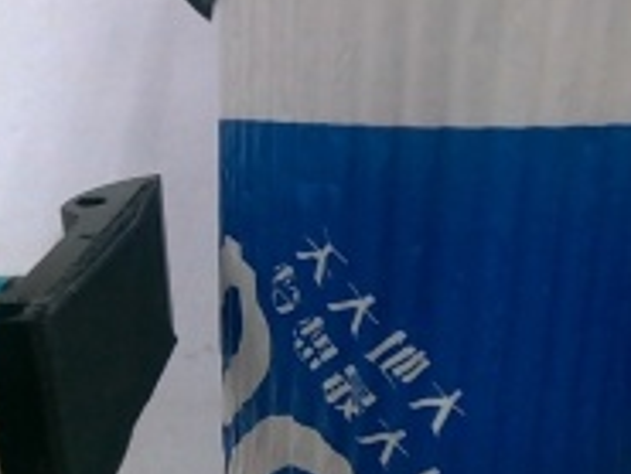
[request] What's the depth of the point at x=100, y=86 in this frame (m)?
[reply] 0.237 metres.
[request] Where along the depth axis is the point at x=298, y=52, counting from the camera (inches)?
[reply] 3.2 inches.
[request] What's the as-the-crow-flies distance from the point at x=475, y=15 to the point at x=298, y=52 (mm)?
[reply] 25 millimetres.
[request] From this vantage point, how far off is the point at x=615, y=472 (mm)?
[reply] 72 millimetres.
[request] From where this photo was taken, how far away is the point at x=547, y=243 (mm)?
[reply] 65 millimetres.
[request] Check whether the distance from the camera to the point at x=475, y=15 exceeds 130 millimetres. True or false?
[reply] False.
